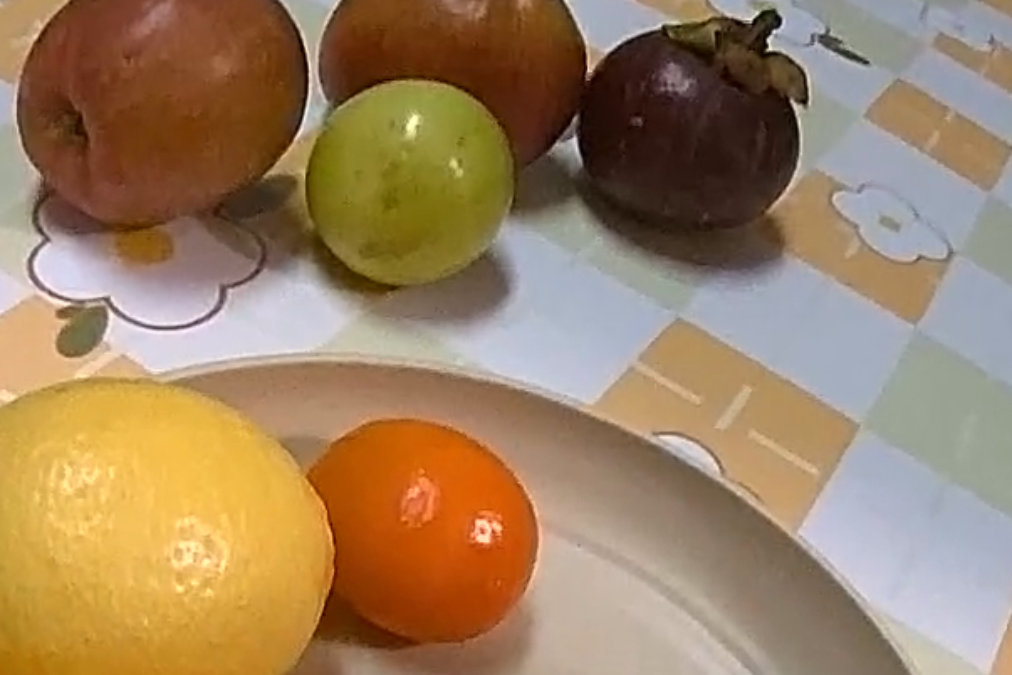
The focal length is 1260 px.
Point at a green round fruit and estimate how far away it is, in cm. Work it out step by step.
Pixel: (410, 182)
Opposite edges: (306, 203), (514, 162)
Span in pixels = √((514 − 306)² + (203 − 162)²) = 212 px
True span ≈ 4.6 cm
Distance = focal length × true span ÷ span in pixels = 1260 × 4.6 ÷ 212 = 27.3 cm
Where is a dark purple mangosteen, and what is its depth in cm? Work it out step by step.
Pixel: (692, 128)
Opposite edges: (576, 140), (799, 115)
Span in pixels = √((799 − 576)² + (140 − 115)²) = 224 px
True span ≈ 5.8 cm
Distance = focal length × true span ÷ span in pixels = 1260 × 5.8 ÷ 224 = 32.6 cm
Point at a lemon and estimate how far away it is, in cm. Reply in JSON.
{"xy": [121, 565], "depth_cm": 16.1}
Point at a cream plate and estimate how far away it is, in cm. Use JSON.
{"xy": [717, 598], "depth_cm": 23.2}
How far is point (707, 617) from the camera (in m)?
0.23
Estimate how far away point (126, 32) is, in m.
0.23
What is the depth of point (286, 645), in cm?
17.6
